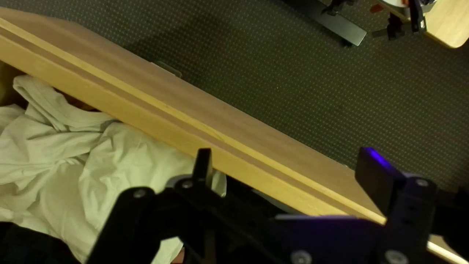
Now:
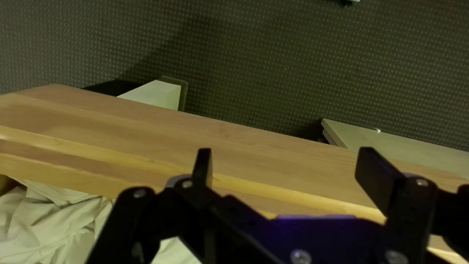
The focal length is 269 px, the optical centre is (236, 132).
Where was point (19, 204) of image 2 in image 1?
[15, 119]
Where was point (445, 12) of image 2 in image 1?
[426, 77]
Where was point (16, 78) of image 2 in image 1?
hidden
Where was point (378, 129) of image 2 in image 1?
[346, 166]
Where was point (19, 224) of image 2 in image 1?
[10, 137]
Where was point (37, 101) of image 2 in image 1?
[61, 29]
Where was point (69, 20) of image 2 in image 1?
out of view
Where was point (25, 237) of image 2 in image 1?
[14, 150]
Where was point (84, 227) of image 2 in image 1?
[75, 157]
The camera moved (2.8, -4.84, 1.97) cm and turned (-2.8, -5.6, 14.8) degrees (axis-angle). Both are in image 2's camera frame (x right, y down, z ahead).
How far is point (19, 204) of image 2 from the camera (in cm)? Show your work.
Match in image 1: (15, 119)
Lens distortion: small
Without the rotation = (15, 119) rotated by (2.8, 5.6, -14.8) degrees = (58, 157)
Shift in y = 157 - 204 = -47 px
Pixels from centre = 157 - 132 = 25 px
Depth = (focal length · move down - pixels from centre · move ahead) / shift = (269 · (-4.84) - 25 · 1.97) / (-47) = (-1301.96 - 49.25) / (-47) = -1351.21 / (-47) = 28.7 cm
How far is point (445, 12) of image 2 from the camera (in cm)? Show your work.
Match in image 1: (426, 77)
Lens distortion: small
Without the rotation = (426, 77) rotated by (2.8, 5.6, -14.8) degrees = (447, 4)
Shift in y = 4 - 12 = -8 px, too small to triangulate
Estimated depth ≈ 125.6 cm
